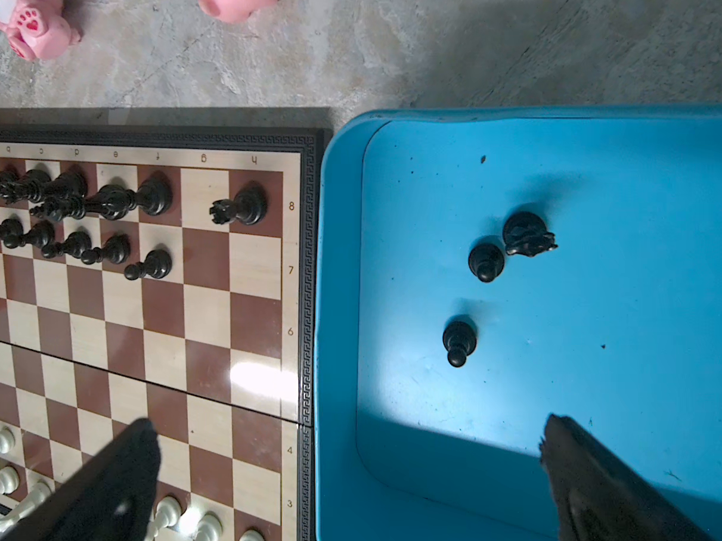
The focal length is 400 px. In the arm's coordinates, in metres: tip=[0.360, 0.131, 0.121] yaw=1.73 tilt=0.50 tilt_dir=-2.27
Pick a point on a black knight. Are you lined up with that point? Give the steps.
Black knight: pixel (525, 233)
Going straight down, the gripper lands at: (419, 297)
Error right in the image ≈ 0.044 m
Error up in the image ≈ 0.034 m
Image right, in the arm's axes = (cos(yaw), sin(yaw)) = (cos(1.73), sin(1.73)) = (-0.159, 0.987)
Image up, in the arm's axes = (-sin(yaw), cos(yaw)) = (-0.987, -0.159)
Move = error right × image right + error up × image up = 0.044 × (-0.159, 0.987) + 0.034 × (-0.987, -0.159) = (-0.041, 0.038) m
Goal = tip + move = (0.360, 0.131) + (-0.041, 0.038) = (0.319, 0.169) m
Length of the move = √((-0.041)² + 0.038²) = 0.056 m
Lined up (within 0.02 m)? 0.056 ≥ 0.02, so no
